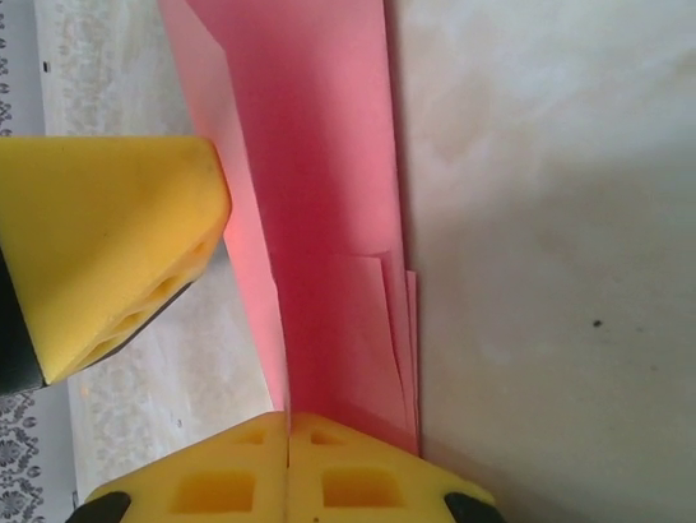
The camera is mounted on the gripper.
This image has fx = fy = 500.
(1) Verify: TCP axis passes within 4 cm of the pink paper sheet at x=292, y=7.
Solution: No
(2) Along the line the hand is pointing, how far ahead of the fingertips does the pink paper sheet at x=292, y=7 lie? Report lengths in cm.
Solution: 3.6
